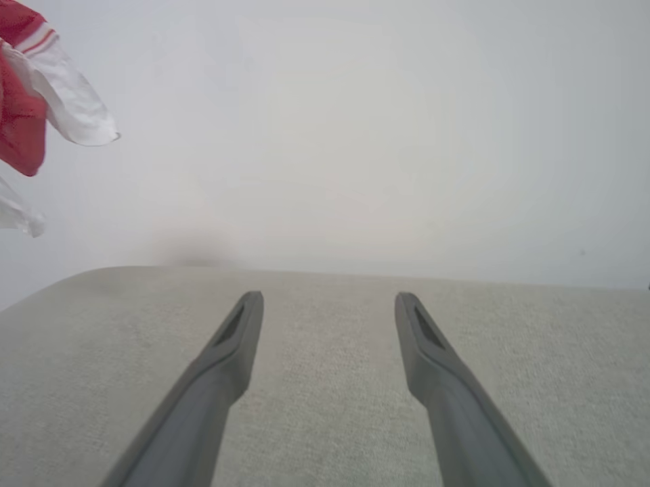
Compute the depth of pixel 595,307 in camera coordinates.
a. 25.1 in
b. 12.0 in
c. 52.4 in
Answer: b.
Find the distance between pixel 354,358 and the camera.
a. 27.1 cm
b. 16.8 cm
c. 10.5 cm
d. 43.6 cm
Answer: a.
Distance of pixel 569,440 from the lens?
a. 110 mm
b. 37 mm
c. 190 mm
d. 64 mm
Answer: c.
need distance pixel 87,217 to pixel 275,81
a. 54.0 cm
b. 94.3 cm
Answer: a.
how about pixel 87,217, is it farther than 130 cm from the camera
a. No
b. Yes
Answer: a.
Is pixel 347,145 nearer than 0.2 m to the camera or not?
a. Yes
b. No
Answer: b.
